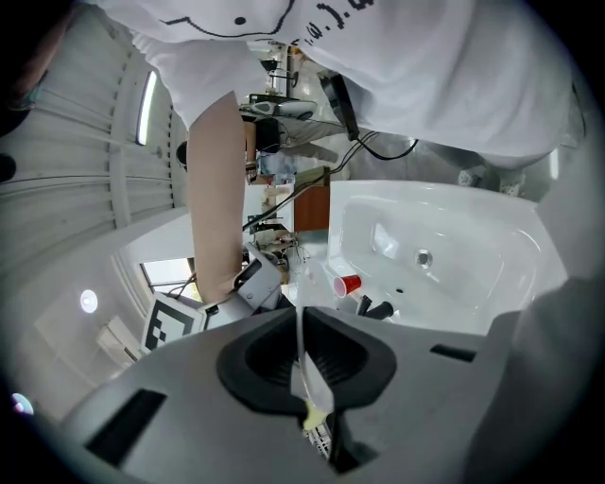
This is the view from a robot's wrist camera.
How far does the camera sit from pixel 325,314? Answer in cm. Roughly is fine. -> Estimated at 9 centimetres.
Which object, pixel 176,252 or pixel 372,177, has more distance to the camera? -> Pixel 176,252, by depth.
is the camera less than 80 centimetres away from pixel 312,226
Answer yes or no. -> no
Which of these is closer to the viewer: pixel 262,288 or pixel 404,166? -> Pixel 262,288 is nearer.
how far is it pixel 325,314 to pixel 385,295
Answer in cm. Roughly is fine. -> I'd say 40 centimetres.
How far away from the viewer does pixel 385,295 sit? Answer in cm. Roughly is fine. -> Depth: 38 centimetres.
